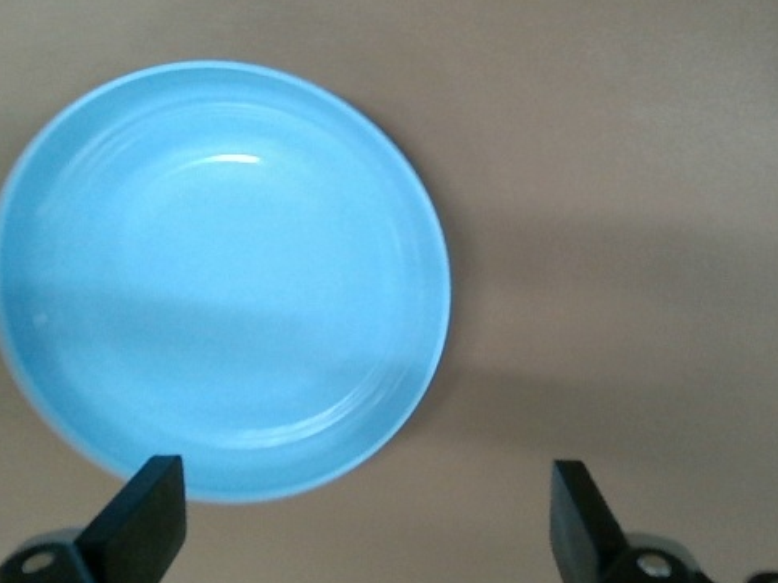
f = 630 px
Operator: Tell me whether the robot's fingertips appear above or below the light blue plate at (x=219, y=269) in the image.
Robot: The robot's fingertips appear below the light blue plate at (x=219, y=269) in the image.
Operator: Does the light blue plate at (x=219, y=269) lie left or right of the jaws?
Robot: The light blue plate at (x=219, y=269)? left.
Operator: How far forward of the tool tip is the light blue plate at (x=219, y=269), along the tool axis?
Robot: The light blue plate at (x=219, y=269): 0.126 meters.
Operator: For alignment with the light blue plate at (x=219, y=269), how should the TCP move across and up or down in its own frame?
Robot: Move 0.077 meters left and 0.035 meters up.
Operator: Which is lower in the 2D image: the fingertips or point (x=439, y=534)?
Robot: Point (x=439, y=534) is lower in the 2D image.
